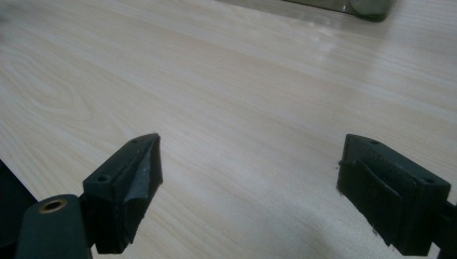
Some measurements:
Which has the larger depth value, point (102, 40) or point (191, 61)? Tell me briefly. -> That would be point (102, 40).
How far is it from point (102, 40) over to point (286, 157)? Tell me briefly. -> Straight line: 24.5cm.
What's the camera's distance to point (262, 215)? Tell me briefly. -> It's about 13.4cm away.
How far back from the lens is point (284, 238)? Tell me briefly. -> 12.6cm from the camera.
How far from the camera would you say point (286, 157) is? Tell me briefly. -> That's 15.3cm.
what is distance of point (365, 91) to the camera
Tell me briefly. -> About 17.6cm.
